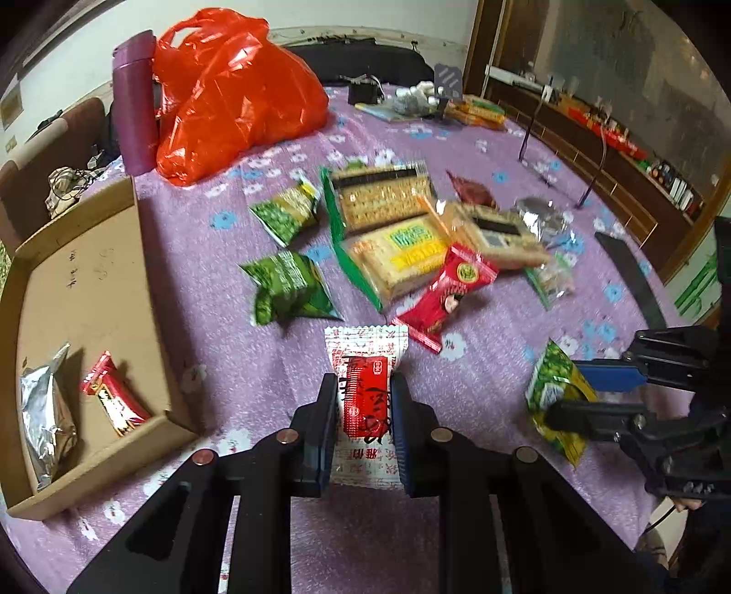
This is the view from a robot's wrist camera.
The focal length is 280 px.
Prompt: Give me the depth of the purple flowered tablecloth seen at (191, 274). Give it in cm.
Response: Looks like 18.5 cm.

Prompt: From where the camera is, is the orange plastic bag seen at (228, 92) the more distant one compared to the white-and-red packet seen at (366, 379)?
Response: yep

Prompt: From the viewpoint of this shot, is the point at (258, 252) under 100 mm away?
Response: nope

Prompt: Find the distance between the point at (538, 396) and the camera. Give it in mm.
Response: Depth: 112 mm.

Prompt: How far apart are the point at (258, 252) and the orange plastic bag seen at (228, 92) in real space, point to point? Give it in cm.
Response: About 21.8 cm, straight-line.

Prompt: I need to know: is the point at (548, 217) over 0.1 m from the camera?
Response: yep

